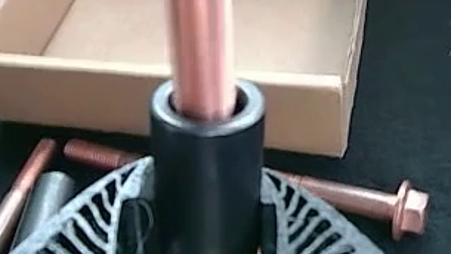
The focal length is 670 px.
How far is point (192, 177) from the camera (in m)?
0.109
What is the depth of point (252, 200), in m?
0.116
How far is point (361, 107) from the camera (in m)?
0.293
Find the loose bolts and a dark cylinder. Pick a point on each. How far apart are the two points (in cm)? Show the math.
Loose bolts: pixel (346, 198), depth ≈ 24.6 cm
Dark cylinder: pixel (45, 201), depth ≈ 24.6 cm
Offset across the image ≈ 11.1 cm
Depth offset = 24.6 - 24.6 = 0.0 cm
Distance = √(offset across the image² + depth offset²) = √(11.1² + 0.0²) = 11.1 cm
